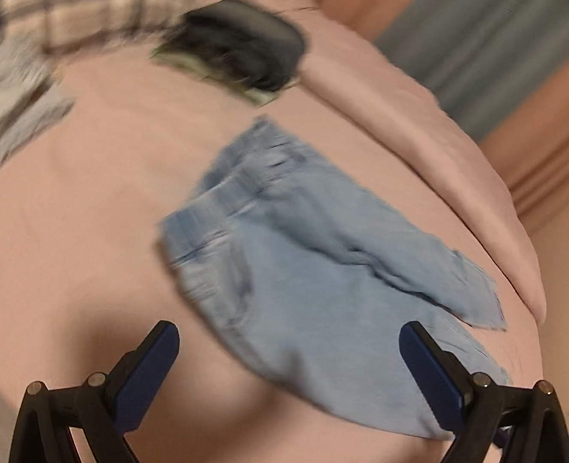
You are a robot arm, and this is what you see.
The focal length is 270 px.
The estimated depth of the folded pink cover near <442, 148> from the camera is 21.2 inches.
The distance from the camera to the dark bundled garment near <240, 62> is 13.6 inches.
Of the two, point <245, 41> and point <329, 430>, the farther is point <245, 41>.
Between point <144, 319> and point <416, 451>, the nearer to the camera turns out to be point <144, 319>.
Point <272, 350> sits 7.3 inches from the camera.
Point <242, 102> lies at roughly 14.7 inches from the camera.
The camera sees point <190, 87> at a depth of 13.4 inches.
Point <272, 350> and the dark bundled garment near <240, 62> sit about 15.3 inches from each other.
